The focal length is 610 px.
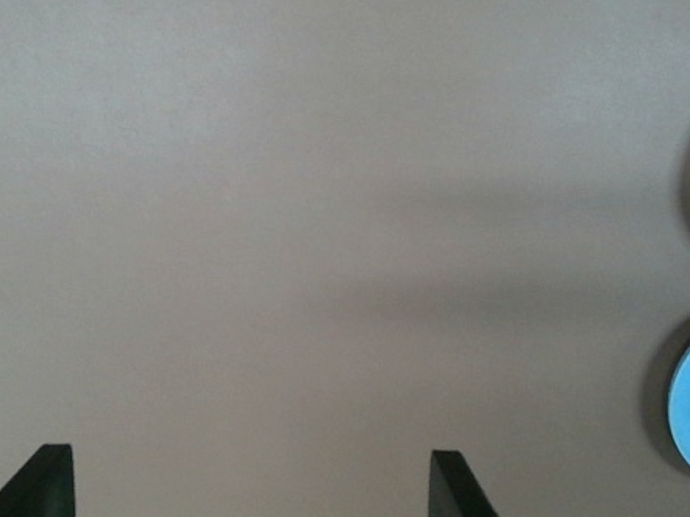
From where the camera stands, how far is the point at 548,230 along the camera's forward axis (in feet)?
1.895

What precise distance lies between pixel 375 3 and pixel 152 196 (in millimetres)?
263

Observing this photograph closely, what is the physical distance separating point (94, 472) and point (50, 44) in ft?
1.376

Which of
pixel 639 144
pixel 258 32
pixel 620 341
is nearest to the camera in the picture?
pixel 258 32

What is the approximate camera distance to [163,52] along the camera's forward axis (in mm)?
521

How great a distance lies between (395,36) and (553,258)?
0.821ft

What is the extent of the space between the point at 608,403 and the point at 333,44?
43.4cm

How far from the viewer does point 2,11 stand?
1.655 feet

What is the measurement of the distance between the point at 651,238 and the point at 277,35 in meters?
0.391

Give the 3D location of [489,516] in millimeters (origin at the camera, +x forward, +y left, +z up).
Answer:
(122, -28, -51)

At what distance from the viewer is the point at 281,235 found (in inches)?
22.12

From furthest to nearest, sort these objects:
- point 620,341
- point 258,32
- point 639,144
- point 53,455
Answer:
1. point 620,341
2. point 639,144
3. point 258,32
4. point 53,455

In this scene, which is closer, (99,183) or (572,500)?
(99,183)

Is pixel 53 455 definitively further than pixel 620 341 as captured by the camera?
No

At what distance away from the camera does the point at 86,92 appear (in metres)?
0.524

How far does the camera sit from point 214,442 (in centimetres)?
60.1

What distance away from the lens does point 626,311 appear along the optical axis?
23.58 inches

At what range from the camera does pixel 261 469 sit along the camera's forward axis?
610 millimetres

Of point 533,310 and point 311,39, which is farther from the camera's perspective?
point 533,310

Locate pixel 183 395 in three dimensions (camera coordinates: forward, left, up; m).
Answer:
(0.589, 0.160, -0.136)

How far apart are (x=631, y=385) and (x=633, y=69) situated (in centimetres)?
29.8

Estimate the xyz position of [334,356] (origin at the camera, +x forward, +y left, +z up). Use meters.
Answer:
(0.590, 0.011, -0.095)

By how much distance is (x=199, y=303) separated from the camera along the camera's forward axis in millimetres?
571
